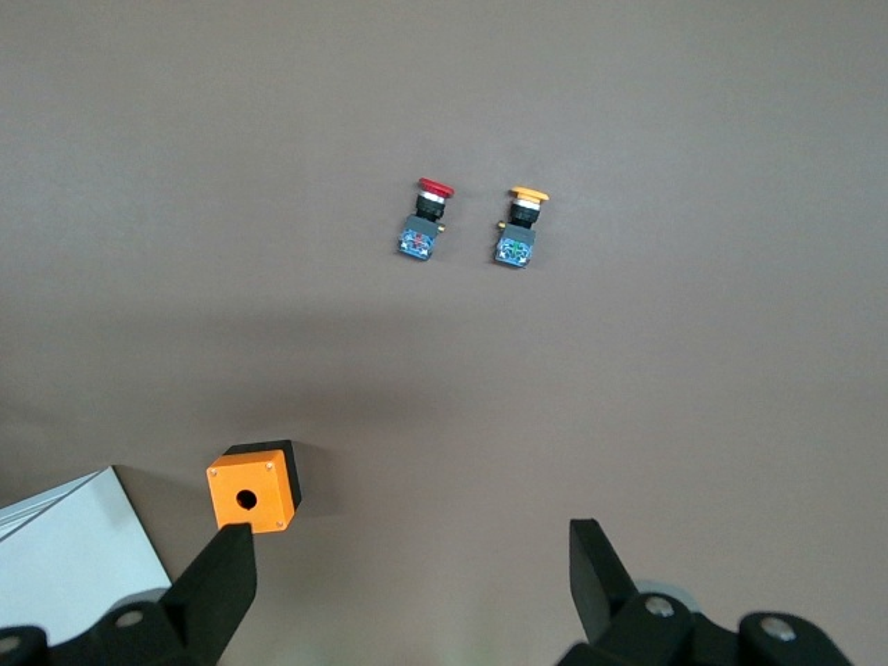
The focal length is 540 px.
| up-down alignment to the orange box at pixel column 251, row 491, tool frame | down: 5.7 in |
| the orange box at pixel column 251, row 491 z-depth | 21.7 in |
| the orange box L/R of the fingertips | left |
